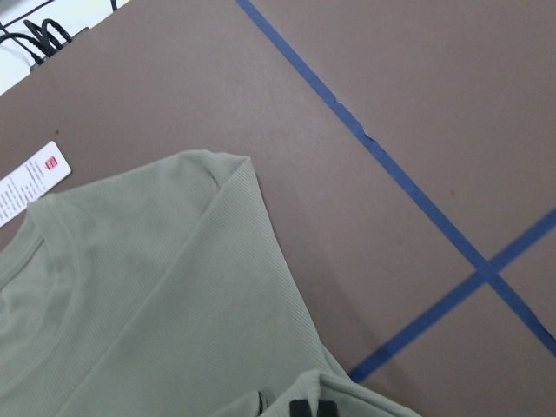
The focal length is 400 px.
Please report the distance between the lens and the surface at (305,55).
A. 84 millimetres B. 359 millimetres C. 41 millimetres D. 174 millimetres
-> B
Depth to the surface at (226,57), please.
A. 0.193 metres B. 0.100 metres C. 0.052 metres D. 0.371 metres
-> D
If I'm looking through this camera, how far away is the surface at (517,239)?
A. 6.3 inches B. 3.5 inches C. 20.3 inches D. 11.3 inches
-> D
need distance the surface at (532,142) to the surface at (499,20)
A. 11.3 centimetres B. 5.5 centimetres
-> A
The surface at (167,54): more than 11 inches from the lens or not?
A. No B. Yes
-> B
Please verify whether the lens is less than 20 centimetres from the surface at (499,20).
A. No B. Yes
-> A
